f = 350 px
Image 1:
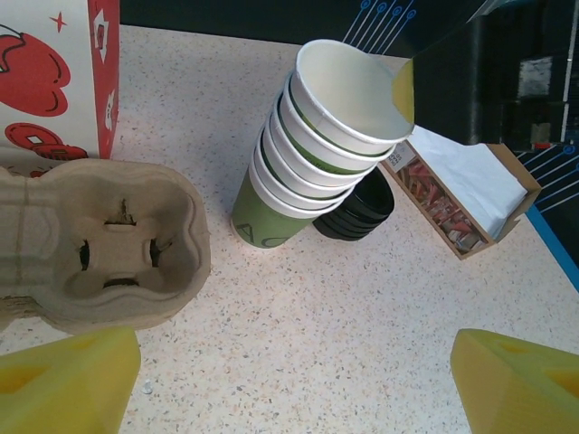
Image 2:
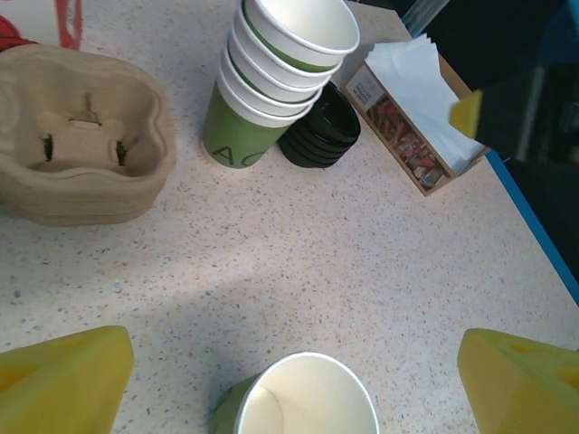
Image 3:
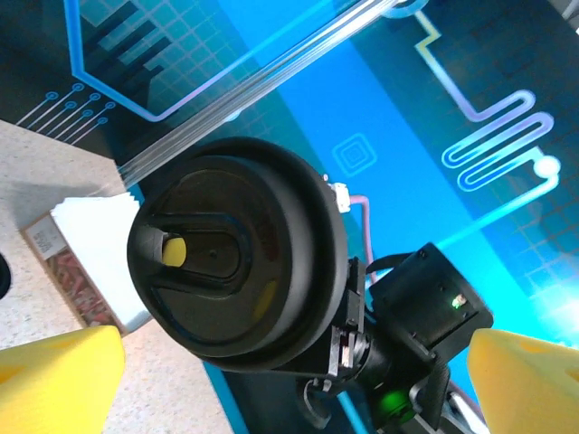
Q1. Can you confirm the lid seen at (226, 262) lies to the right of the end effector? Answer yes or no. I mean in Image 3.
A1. no

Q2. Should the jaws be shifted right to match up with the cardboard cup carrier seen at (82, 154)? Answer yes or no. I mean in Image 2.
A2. no

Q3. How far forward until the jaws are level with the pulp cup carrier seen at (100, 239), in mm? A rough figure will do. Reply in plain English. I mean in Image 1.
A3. 143 mm along the approach axis.

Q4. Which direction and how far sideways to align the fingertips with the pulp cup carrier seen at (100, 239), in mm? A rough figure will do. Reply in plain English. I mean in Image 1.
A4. 137 mm to the left or so.

